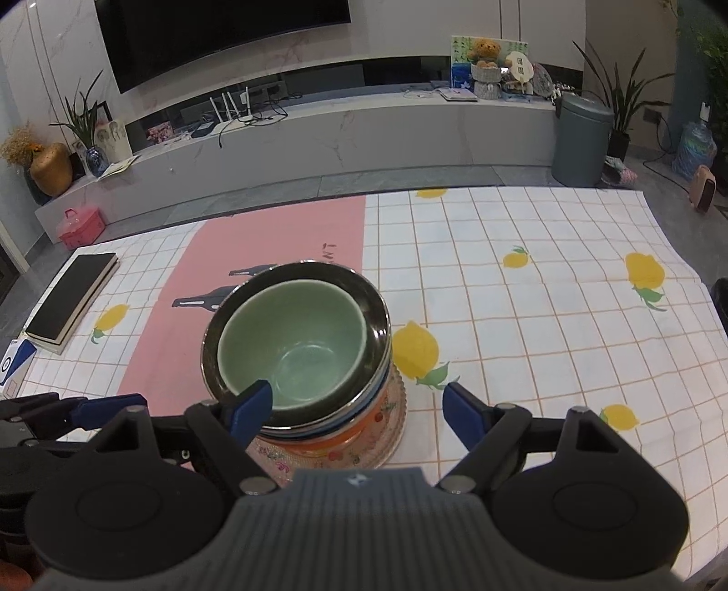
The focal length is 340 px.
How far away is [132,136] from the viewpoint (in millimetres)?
1473

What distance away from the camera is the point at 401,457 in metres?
0.265

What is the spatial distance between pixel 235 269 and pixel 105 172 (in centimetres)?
170.7

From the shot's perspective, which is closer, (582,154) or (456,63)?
(582,154)

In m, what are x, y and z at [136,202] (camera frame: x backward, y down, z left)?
(-1.516, -0.571, 1.224)

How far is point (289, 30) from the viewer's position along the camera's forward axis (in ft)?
3.521

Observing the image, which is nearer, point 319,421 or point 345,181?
point 319,421

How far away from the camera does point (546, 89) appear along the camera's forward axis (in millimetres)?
1199

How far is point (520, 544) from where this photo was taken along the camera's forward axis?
3.9 centimetres

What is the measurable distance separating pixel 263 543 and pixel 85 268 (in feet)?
2.299

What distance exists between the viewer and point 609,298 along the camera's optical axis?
34.1 cm

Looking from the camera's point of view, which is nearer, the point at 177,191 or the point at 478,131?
the point at 478,131

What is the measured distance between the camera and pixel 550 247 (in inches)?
16.24

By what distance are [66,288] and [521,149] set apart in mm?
1698

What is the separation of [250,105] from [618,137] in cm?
179.7

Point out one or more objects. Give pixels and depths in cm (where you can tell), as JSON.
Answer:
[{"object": "clear glass plate", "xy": [396, 409]}, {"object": "grey bin", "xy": [583, 136], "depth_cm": 103.5}, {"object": "checked lemon tablecloth", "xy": [546, 318], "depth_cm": 33.7}, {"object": "orange patterned bowl", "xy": [334, 438]}, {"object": "steel bowl", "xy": [373, 299], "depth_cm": 18.7}, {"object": "black book", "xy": [73, 299], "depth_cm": 44.4}]

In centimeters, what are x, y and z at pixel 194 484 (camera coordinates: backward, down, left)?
(-5.2, 3.3, 3.1)

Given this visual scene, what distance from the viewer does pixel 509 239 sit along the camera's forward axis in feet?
1.415
